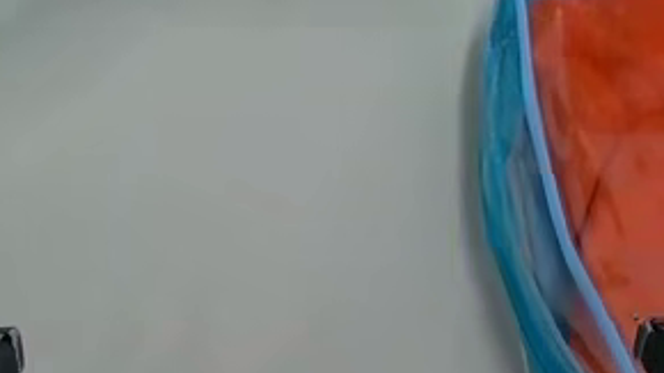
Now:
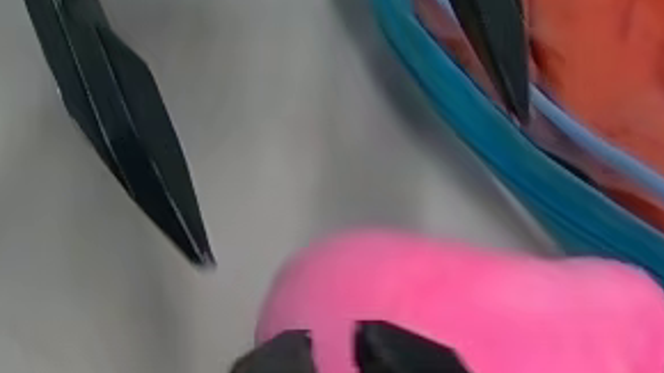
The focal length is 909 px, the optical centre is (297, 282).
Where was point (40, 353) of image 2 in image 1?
out of view
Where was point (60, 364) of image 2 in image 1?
out of view
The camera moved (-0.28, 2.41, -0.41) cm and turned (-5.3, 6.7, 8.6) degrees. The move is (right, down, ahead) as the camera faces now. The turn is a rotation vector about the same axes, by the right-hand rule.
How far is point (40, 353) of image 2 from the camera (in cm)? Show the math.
Match in image 1: out of view, so can't triangulate
Depth by eye ≈ 23.5 cm
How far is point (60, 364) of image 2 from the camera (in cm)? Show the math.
Match in image 1: out of view, so can't triangulate
Depth by eye ≈ 23.2 cm
